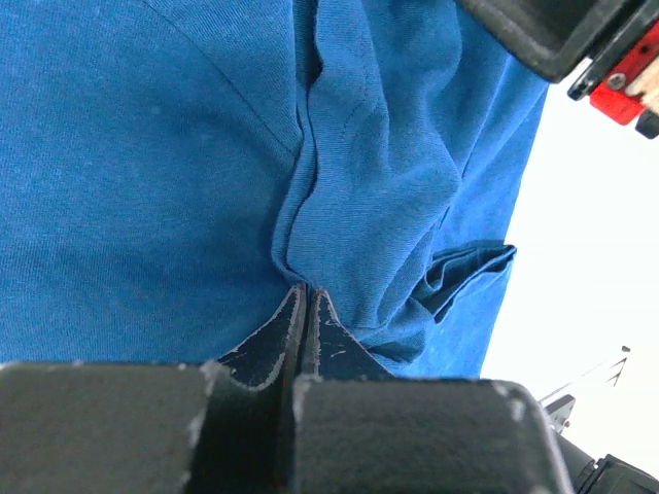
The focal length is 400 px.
| farthest of point (568, 403) and point (614, 134) | point (568, 403) |
| point (119, 27) ↔ point (61, 277) distance (centimeters) | 7.9 |
| how much farther point (517, 107) is than point (119, 27) (centimeters) | 10.8 |
| point (61, 277) depth estimate (centimeters) | 12.8 |
